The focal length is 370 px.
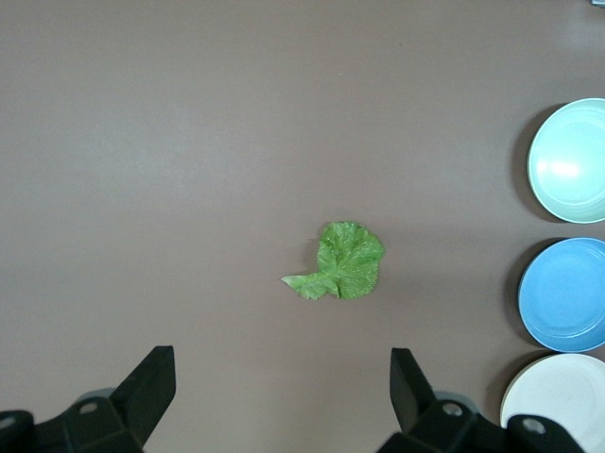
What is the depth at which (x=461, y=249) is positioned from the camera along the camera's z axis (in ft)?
2.03

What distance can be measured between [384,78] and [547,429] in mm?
575

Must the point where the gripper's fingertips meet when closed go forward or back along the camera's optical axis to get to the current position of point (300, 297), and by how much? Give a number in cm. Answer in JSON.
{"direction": "forward", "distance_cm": 45.3}

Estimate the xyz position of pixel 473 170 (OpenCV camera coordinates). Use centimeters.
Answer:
(27.8, -10.0, 60.4)

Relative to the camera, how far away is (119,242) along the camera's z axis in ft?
1.95

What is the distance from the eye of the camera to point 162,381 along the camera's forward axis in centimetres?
13.8

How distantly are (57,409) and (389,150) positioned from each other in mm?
712

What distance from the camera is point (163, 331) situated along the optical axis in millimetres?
613

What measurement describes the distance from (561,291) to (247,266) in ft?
1.76

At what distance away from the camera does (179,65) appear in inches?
22.40

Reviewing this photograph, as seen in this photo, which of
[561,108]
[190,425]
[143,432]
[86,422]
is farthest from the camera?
[190,425]

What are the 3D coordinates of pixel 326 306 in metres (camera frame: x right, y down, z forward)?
(0.036, 0.128, 0.620)

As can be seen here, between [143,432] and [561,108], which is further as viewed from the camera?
[561,108]

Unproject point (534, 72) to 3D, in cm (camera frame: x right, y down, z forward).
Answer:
(37.3, -25.8, 59.1)

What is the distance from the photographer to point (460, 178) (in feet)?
1.99

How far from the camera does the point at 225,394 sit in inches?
24.76

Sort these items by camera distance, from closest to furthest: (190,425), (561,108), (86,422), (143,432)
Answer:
(86,422) → (143,432) → (561,108) → (190,425)

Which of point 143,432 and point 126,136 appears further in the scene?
point 126,136

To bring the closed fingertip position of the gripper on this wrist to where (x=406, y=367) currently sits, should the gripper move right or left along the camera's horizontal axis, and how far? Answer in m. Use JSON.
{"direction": "right", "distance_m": 0.047}

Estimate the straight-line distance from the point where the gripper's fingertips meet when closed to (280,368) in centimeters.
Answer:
49.7

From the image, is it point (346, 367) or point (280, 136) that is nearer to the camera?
point (280, 136)

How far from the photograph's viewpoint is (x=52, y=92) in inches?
22.28

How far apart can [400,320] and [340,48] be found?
1.503ft

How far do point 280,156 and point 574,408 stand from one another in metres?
0.68

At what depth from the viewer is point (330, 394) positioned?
63.6 cm

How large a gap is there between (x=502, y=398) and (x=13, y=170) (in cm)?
90.9

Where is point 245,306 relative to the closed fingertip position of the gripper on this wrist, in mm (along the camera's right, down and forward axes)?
(-91, 65, 450)
